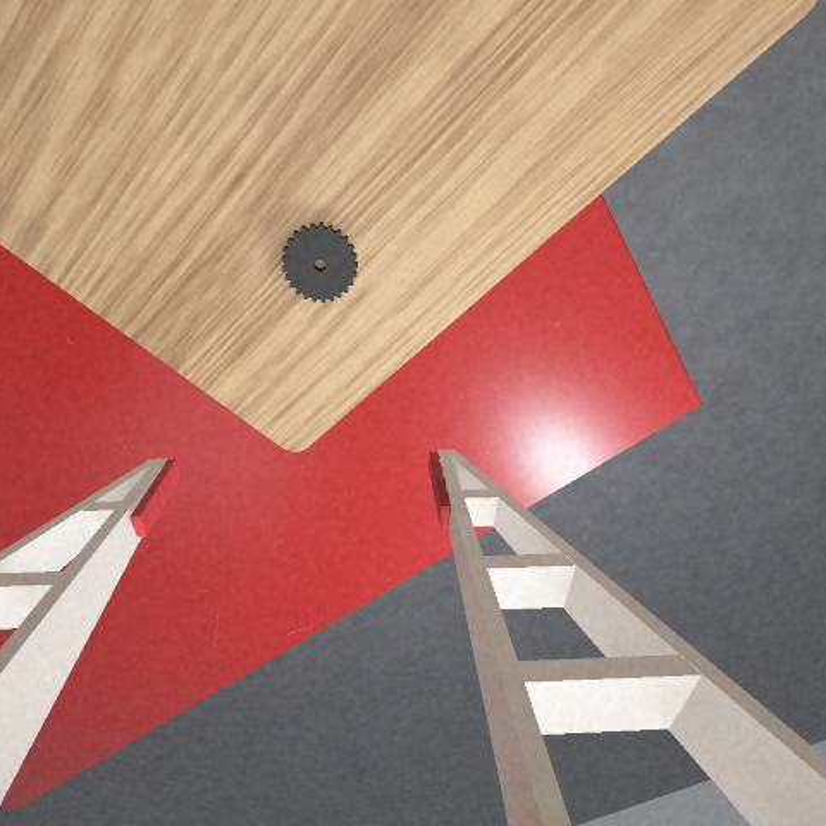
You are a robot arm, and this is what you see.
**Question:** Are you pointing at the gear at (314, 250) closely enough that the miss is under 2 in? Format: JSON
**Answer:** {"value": true}

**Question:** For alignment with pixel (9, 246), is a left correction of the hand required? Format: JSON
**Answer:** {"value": true}

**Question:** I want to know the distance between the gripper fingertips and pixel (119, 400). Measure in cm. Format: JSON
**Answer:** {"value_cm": 30.2}

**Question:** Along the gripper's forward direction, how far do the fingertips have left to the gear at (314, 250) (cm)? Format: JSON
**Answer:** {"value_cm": 21.6}

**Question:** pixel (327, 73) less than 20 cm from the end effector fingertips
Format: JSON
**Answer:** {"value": false}

